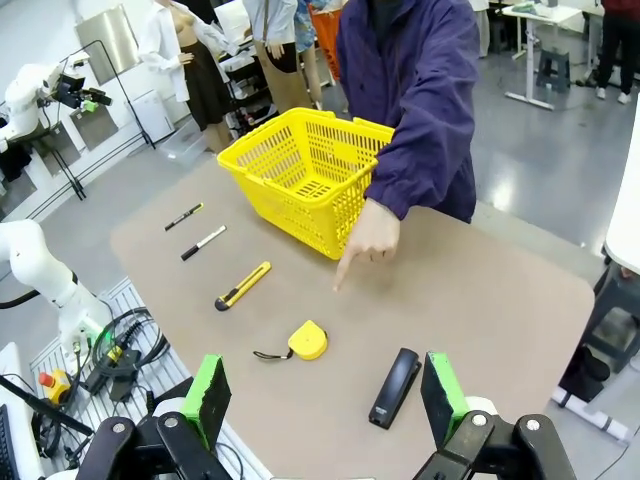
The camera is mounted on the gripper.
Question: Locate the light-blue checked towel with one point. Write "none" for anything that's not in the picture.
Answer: none

Question: Roughly how far is point [79, 242] from point [67, 222] in the actual scene in cm?
Answer: Approximately 63.1 cm.

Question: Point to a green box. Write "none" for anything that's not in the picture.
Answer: none

Question: How far is point [519, 36] to point [313, 153] in cm?
Answer: Approximately 460.5 cm.

